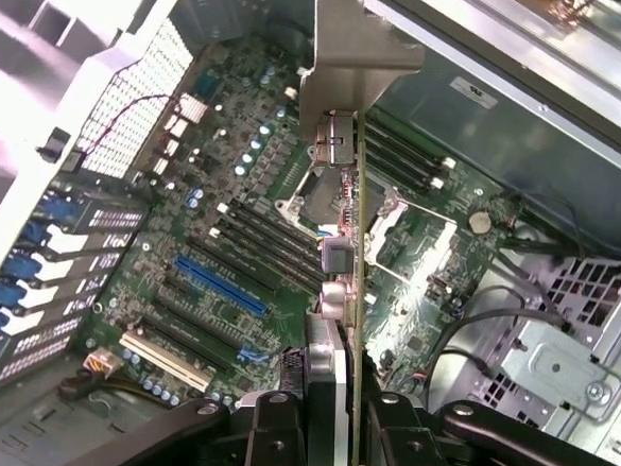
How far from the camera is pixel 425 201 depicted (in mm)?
372

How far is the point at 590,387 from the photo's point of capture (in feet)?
0.973

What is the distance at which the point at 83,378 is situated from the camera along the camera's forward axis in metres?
0.325

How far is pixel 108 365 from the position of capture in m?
0.346

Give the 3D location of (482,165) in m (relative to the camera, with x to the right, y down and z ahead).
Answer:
(0.148, -0.058, 0.361)

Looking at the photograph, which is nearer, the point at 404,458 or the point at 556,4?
the point at 404,458

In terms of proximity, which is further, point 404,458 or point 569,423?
point 569,423

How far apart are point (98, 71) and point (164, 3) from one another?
0.183ft

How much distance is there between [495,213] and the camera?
14.75 inches

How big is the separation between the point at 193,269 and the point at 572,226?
1.095 ft

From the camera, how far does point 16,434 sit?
0.838ft

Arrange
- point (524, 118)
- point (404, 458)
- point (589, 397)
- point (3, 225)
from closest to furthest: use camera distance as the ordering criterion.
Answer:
point (404, 458), point (3, 225), point (524, 118), point (589, 397)

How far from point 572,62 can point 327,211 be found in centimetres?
27.4

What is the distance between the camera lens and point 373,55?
97 mm

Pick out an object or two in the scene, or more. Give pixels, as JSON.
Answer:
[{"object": "gpu", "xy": [358, 247]}]

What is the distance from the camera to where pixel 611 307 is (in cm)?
30.4

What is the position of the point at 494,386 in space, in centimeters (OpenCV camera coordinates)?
(16.8, 14.1, 37.7)

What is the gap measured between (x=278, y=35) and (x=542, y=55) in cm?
25.1
